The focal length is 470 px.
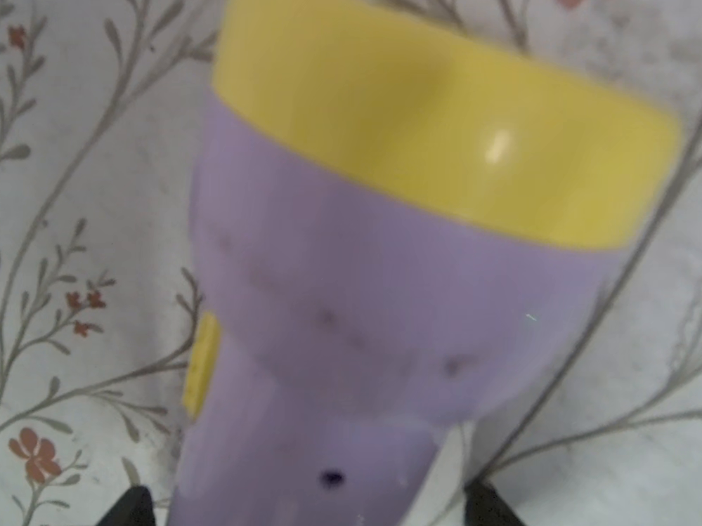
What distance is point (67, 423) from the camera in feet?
0.37

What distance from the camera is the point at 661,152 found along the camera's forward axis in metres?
0.07

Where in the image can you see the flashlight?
(379, 303)

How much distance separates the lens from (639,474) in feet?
0.30

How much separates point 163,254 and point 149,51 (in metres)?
0.04

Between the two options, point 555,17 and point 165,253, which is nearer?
point 555,17

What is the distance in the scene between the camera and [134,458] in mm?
112

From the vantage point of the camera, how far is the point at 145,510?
0.09 m

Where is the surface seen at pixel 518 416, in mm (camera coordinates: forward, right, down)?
(92, 31, 26)

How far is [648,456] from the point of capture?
3.57 inches

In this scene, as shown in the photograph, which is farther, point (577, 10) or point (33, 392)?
point (33, 392)

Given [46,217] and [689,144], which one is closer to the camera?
[689,144]

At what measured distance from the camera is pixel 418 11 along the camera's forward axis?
0.231ft

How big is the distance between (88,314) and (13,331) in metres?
0.02

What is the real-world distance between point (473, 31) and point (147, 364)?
8.8 cm

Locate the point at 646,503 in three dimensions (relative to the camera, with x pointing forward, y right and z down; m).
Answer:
(0.094, 0.054, 0.041)

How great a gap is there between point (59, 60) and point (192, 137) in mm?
28

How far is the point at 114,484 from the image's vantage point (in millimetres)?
117
